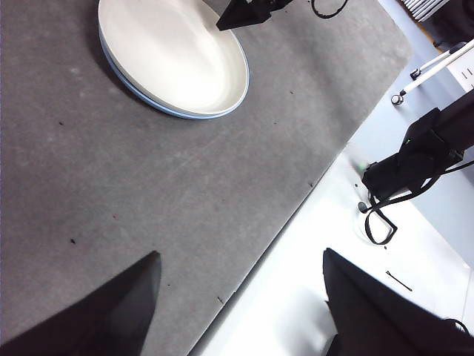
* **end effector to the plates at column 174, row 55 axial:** 37.2cm
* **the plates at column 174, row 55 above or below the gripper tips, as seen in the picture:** above
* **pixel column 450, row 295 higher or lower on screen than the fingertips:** lower
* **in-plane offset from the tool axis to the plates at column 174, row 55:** left 9.2cm / up 6.6cm
